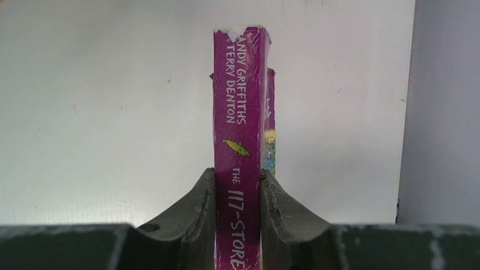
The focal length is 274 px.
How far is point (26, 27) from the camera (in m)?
0.307
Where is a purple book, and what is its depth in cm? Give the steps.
Pixel: (239, 108)
Edge pixels: (213, 158), (261, 160)
Size in the image = √((261 − 213)² + (160 − 158)²) = 48 px
Physical size ≈ 2.3 cm
Depth = focal length × physical size ÷ size in the image = 274 × 2.3 ÷ 48 = 13.1 cm
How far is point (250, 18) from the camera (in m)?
0.404
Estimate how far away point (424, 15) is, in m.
0.535
